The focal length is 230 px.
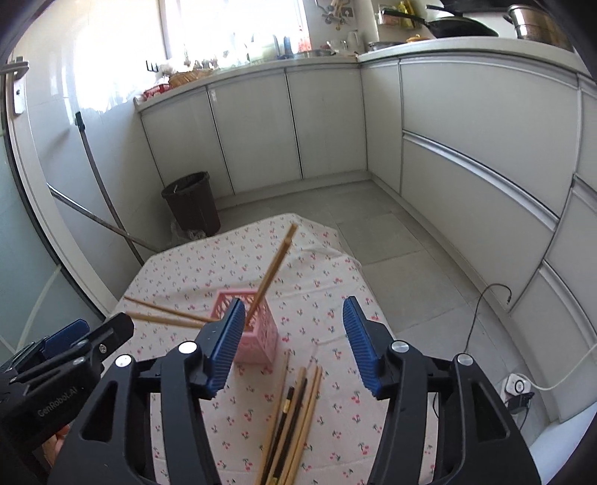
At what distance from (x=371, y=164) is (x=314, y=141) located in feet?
1.185

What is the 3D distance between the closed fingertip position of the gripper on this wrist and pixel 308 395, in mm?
221

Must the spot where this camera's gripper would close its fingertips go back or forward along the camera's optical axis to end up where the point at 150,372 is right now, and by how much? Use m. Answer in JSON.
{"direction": "back", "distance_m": 0.068}

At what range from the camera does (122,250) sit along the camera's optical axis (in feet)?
2.351

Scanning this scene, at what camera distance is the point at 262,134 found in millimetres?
1100

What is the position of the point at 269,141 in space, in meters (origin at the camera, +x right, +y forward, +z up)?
(-0.135, 1.128, 0.561)

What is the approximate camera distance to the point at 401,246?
0.866m

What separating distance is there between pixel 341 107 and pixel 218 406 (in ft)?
4.322

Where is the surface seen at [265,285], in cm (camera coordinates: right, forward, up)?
(-3.6, 27.9, -4.8)

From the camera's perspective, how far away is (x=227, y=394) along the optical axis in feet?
0.935

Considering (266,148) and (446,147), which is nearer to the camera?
(446,147)

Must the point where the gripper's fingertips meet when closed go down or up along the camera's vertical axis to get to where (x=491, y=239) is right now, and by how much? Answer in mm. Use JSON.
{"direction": "up", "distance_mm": 58}

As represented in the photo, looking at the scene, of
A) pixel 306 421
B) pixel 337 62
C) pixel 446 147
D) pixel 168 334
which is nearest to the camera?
pixel 306 421

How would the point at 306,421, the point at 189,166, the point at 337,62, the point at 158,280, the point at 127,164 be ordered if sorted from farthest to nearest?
the point at 189,166, the point at 337,62, the point at 127,164, the point at 158,280, the point at 306,421

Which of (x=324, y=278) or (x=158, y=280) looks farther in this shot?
(x=158, y=280)

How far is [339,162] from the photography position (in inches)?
49.72

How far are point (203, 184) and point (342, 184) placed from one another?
81.3 cm

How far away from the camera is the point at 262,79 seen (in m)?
0.917

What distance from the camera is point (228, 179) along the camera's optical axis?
1219 mm

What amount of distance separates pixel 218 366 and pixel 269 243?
1.595 feet

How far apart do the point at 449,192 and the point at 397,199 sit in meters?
0.428

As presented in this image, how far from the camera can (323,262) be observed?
486 mm

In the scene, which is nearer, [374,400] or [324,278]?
[374,400]

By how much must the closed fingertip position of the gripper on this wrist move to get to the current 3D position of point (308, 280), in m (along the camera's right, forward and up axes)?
(0.026, 0.321, -0.030)

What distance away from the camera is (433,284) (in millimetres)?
687

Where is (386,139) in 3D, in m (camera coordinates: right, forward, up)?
(0.444, 0.966, 0.519)

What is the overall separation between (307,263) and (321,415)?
30.6 centimetres
